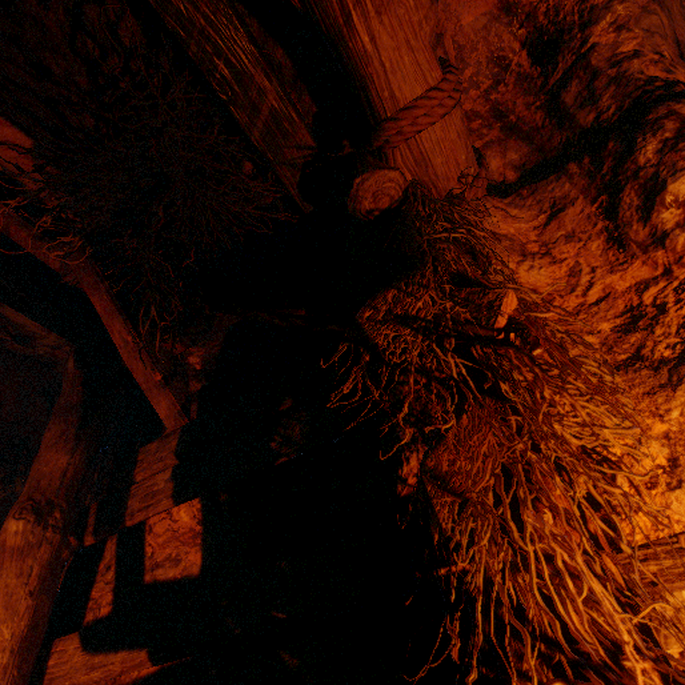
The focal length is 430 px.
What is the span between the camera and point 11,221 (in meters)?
2.55

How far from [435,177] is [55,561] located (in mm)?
2821

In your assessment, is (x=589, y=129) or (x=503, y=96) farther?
(x=503, y=96)

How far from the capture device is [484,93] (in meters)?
2.32

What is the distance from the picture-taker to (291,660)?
59.5 inches

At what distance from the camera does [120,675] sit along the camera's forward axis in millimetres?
1879

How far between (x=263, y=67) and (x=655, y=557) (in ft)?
8.03

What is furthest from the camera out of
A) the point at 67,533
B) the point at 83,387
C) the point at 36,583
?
the point at 83,387

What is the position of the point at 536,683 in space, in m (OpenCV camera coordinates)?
(0.38, 0.67, 0.80)

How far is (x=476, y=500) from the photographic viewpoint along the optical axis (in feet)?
3.85

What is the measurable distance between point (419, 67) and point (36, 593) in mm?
3058

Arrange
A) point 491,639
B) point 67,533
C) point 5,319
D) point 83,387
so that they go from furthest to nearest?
1. point 5,319
2. point 83,387
3. point 67,533
4. point 491,639

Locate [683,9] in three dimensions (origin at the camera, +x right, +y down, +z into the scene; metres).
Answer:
(1.65, -1.60, 2.08)

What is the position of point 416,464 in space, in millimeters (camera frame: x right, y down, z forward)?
(362, 592, 2022)

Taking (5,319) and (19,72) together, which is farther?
(5,319)

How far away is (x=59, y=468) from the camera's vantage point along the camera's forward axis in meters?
2.63

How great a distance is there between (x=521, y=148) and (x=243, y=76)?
145cm

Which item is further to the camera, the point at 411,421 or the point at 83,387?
the point at 83,387

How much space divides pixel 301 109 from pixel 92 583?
293 cm

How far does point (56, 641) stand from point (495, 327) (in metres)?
2.61

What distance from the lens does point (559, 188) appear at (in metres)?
2.16

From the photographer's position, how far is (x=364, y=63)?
170cm

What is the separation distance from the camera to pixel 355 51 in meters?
1.68
